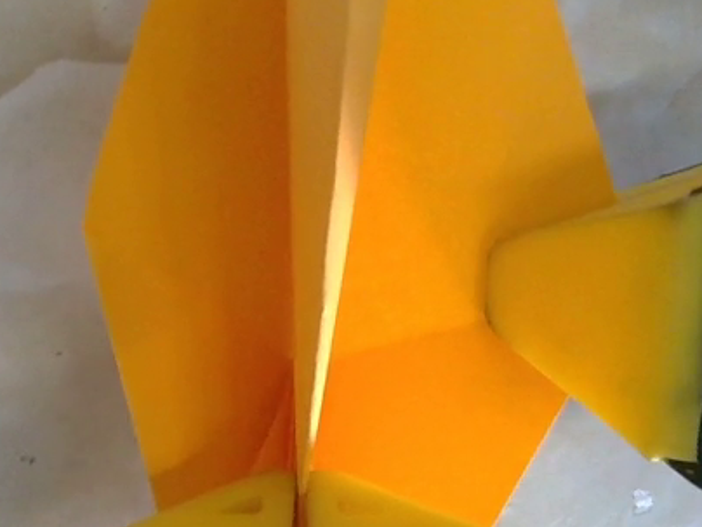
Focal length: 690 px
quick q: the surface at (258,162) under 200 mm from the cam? Yes
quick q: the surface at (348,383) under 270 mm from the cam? Yes
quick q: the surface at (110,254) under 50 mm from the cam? No
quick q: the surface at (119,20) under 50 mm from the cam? No
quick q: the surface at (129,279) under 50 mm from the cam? No
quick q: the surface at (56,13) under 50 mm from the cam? No
